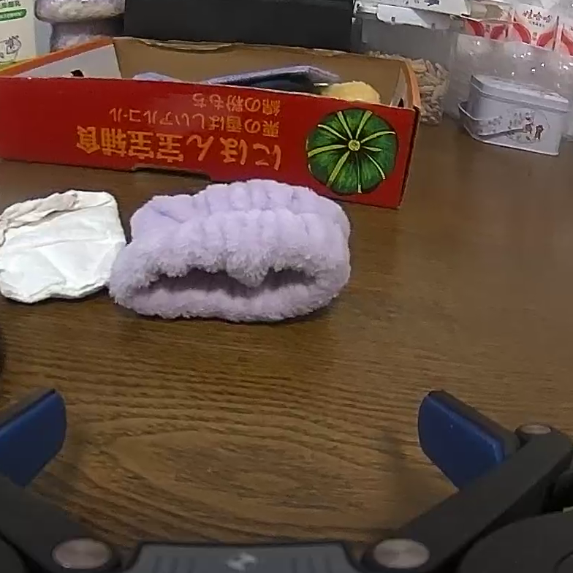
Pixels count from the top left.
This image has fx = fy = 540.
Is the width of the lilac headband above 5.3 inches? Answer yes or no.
No.
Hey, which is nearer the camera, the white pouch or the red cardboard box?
The white pouch.
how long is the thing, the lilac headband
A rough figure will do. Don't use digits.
Four inches.
